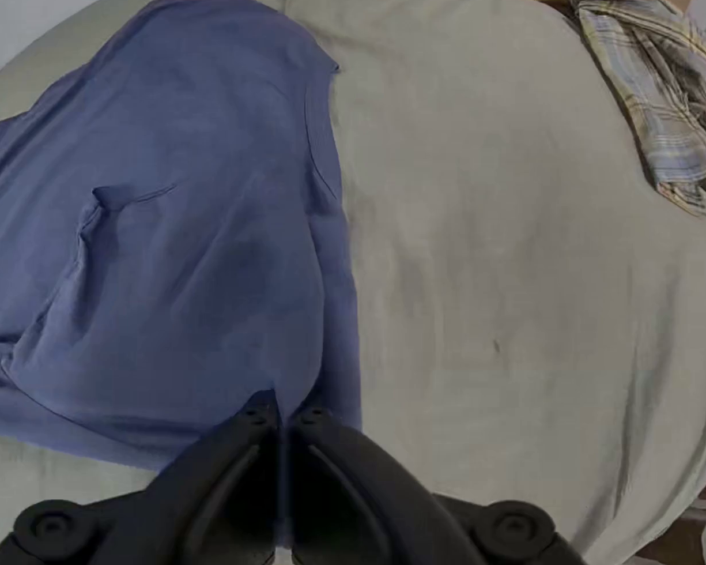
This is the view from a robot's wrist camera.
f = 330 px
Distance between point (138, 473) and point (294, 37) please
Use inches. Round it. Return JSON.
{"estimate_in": 14}
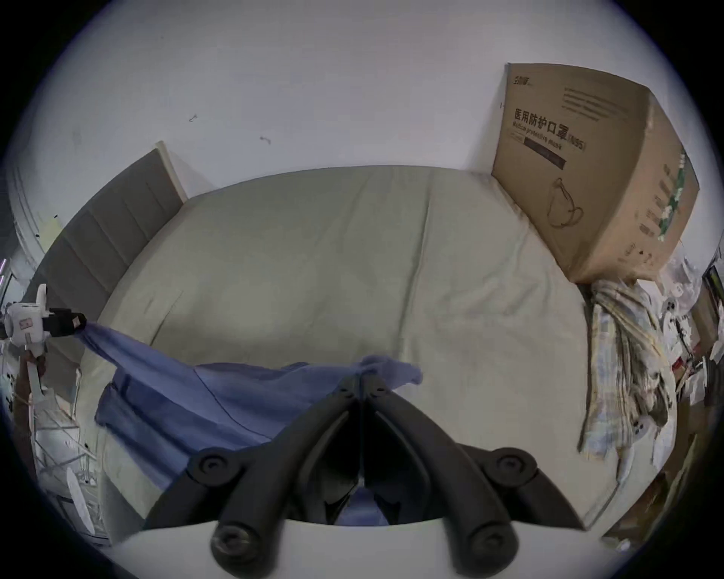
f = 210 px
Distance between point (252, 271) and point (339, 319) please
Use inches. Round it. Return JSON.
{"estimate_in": 9}
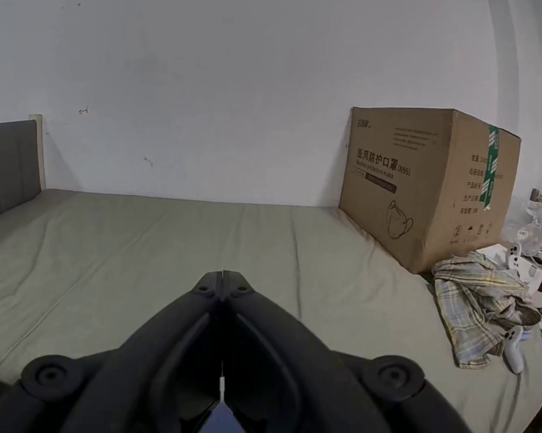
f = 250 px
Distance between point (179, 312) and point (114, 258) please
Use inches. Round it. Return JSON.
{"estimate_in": 24}
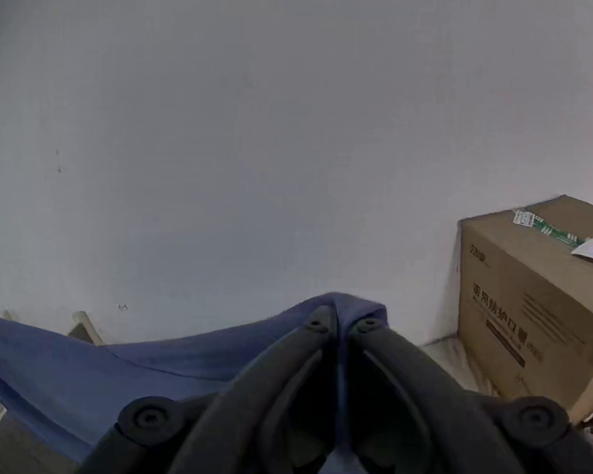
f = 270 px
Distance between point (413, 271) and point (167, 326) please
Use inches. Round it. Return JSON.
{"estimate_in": 35}
